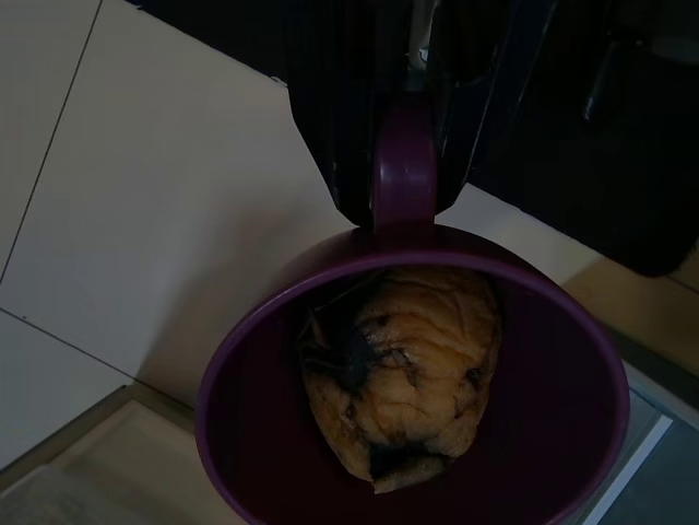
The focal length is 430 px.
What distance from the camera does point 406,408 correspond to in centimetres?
11.3

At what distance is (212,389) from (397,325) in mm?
47

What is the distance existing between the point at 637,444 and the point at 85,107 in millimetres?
818

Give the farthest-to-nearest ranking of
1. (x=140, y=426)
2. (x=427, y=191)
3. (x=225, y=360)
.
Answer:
(x=140, y=426) > (x=225, y=360) > (x=427, y=191)

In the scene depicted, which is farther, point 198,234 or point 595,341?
point 198,234

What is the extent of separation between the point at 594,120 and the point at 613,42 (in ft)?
0.345

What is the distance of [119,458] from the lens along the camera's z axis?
1.625ft

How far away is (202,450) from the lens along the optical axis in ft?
0.349

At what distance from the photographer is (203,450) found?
10.7 cm

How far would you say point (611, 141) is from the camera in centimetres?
65.3

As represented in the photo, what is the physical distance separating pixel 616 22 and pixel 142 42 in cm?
66.2

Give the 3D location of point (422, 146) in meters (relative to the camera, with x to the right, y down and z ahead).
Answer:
(0.012, -0.021, 0.075)

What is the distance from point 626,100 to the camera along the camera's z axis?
25.19 inches

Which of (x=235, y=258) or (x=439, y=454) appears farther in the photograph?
(x=235, y=258)

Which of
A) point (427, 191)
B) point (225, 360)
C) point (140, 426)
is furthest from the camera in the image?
point (140, 426)

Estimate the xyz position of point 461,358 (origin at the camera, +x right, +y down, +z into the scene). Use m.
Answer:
(0.028, 0.022, 0.109)

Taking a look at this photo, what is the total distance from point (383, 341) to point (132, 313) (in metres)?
0.670

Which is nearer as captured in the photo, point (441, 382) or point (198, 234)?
point (441, 382)

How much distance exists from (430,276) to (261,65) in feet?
2.006

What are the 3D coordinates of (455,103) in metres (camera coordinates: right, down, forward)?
(0.017, -0.027, 0.071)

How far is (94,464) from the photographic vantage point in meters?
0.470

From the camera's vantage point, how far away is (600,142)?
655 millimetres

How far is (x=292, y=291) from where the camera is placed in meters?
0.076
